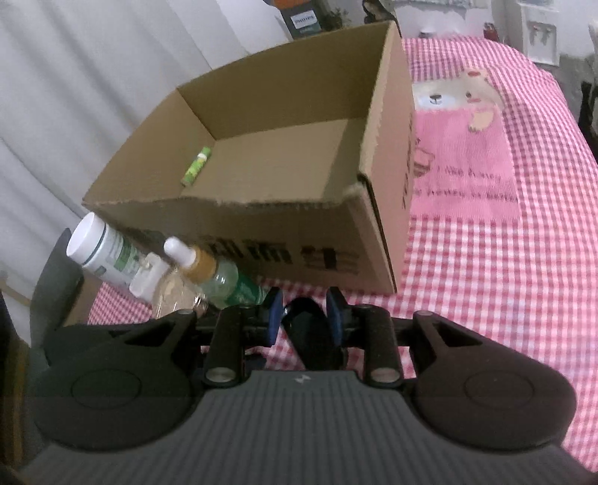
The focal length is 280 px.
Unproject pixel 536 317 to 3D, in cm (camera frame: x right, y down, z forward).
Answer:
(14.8, 5.6, 12.5)

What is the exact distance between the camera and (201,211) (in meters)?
0.143

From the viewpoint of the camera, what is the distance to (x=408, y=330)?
0.087 metres

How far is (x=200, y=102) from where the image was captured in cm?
35.2

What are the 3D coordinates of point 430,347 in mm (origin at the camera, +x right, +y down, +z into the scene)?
(35, 32, 67)

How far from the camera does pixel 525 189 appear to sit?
176 mm

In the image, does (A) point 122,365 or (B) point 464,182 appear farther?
(B) point 464,182

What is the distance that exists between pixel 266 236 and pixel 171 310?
4.12 inches

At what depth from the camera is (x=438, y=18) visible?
1.107 meters

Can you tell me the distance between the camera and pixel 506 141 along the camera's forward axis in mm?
209

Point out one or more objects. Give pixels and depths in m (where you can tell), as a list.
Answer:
- black capsule-shaped case (308, 328)
- white bottle (107, 255): 0.212 m
- green tube (196, 165): 0.376 m

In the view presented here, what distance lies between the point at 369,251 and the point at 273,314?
0.180ft

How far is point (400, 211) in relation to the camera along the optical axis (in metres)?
0.162

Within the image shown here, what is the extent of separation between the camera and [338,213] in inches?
4.25

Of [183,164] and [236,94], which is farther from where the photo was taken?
[183,164]

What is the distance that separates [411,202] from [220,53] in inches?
58.34

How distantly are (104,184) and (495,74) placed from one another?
1.661 ft

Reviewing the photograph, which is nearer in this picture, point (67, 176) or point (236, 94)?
point (236, 94)
